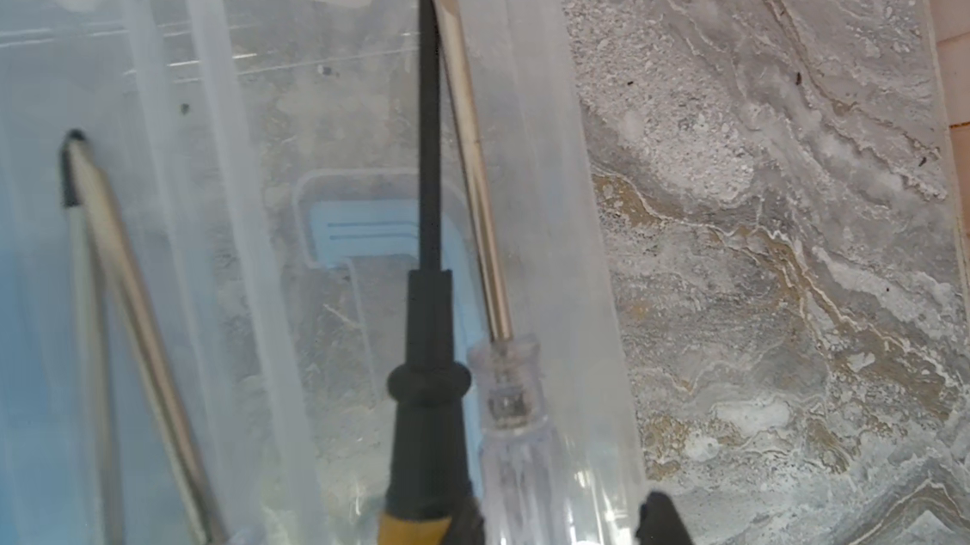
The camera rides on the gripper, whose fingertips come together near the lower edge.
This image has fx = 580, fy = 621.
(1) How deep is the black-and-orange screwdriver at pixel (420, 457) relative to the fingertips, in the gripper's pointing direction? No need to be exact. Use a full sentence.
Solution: The forward offset of the black-and-orange screwdriver at pixel (420, 457) from the gripper's fingertips along the tool axis is 1 centimetre.
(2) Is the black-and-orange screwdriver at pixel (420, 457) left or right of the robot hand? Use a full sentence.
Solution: The lateral correction needed for the black-and-orange screwdriver at pixel (420, 457) is to the left.
